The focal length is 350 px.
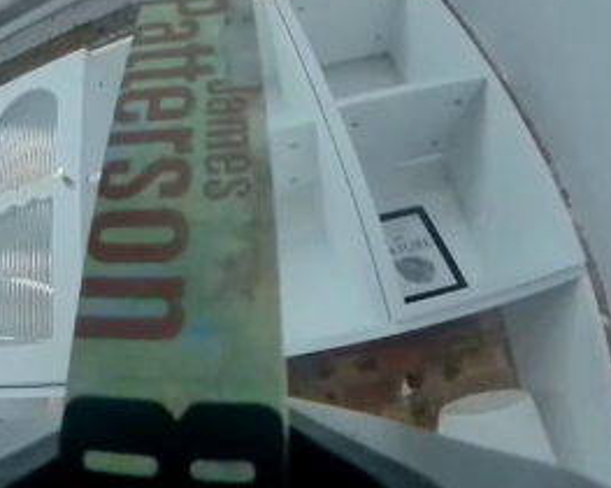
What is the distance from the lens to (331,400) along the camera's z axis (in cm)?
71.3

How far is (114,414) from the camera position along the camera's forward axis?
0.191 feet

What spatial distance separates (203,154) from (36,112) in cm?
71.3

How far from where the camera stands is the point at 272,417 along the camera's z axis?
0.219 feet

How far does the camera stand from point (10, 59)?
1023 mm

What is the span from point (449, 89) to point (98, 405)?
626 millimetres

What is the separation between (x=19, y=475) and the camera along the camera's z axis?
0.04m

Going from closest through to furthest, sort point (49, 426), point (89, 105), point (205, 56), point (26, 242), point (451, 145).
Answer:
1. point (49, 426)
2. point (205, 56)
3. point (26, 242)
4. point (89, 105)
5. point (451, 145)

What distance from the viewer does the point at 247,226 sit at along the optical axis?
82mm

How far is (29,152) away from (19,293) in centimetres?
28.2

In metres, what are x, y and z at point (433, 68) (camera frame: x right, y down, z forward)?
(0.272, -0.343, 0.684)

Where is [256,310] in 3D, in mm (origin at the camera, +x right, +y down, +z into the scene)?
(-10, 14, 74)

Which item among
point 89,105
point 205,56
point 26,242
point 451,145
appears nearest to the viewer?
point 205,56

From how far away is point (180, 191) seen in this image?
81 mm

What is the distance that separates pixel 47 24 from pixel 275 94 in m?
1.10

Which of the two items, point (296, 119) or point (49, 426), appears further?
point (296, 119)

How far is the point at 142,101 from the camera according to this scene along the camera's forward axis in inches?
3.52

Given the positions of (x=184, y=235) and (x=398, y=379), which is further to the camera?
(x=398, y=379)

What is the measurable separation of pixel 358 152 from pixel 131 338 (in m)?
0.65

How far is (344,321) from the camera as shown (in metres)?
0.69

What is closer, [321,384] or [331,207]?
[331,207]

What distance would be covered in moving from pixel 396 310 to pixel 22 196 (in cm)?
62.0

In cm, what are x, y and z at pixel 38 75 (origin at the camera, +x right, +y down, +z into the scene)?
(-55.2, -37.4, 55.5)
